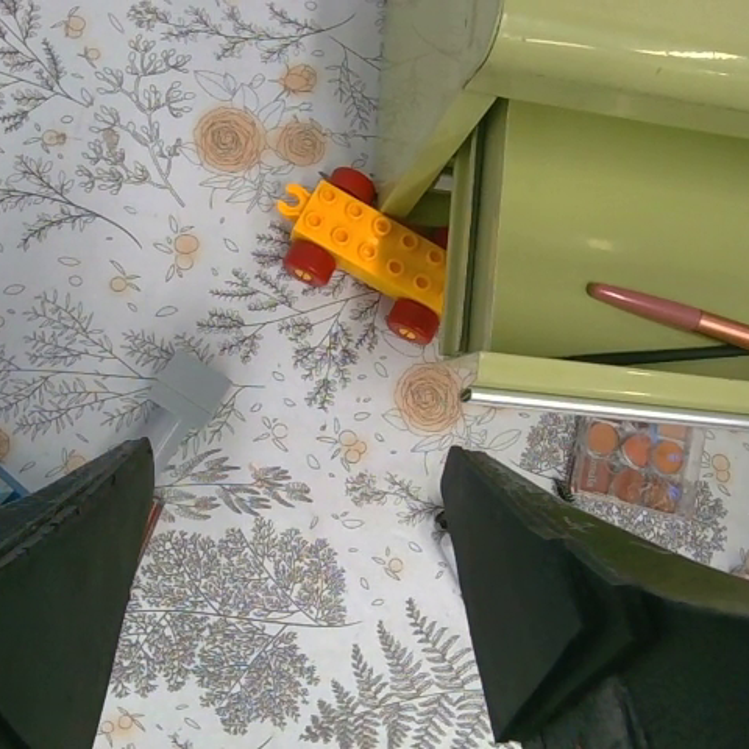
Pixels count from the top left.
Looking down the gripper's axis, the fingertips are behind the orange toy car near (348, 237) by 19.7 centimetres.
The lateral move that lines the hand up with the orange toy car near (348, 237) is 2.5 centimetres right.
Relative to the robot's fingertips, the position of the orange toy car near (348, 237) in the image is higher.
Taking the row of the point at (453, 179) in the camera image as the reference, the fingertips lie below it.
